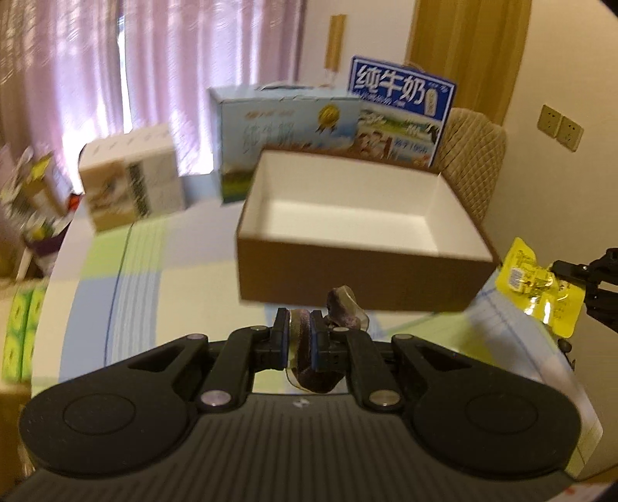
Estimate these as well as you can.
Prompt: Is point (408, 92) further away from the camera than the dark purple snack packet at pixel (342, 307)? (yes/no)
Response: yes

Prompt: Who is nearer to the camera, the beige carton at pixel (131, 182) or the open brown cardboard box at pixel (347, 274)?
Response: the open brown cardboard box

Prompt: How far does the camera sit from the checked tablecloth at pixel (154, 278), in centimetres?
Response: around 39.1 cm

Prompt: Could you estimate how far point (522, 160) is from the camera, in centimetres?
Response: around 76.9 cm

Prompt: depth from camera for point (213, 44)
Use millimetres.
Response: around 1070 mm

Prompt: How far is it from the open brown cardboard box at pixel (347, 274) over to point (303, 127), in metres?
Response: around 0.302 m

